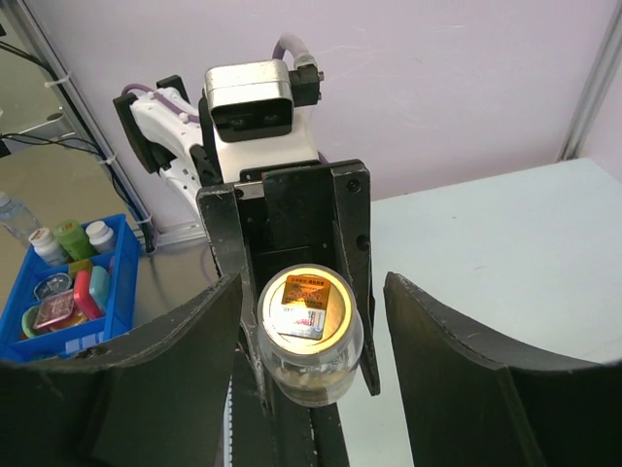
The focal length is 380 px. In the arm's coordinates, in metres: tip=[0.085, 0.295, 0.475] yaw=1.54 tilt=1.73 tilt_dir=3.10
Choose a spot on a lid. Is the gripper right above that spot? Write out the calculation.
Lid: pixel (307, 305)
Going straight down, the gripper lands at: (313, 288)
Error right in the image ≈ -0.003 m
Error up in the image ≈ -0.006 m
Image right, in the arm's axes = (cos(yaw), sin(yaw)) = (cos(1.54), sin(1.54)) = (0.031, 1.000)
Image up, in the arm's axes = (-sin(yaw), cos(yaw)) = (-1.000, 0.031)
Move = error right × image right + error up × image up = -0.003 × (0.031, 1.000) + (-0.006) × (-1.000, 0.031) = (0.006, -0.003) m
New position = tip + move = (0.085, 0.295) + (0.006, -0.003) = (0.091, 0.292) m
Length of the move = √(0.006² + (-0.003)²) = 0.007 m
Lined up (within 0.02 m)? 0.007 < 0.02, so yes
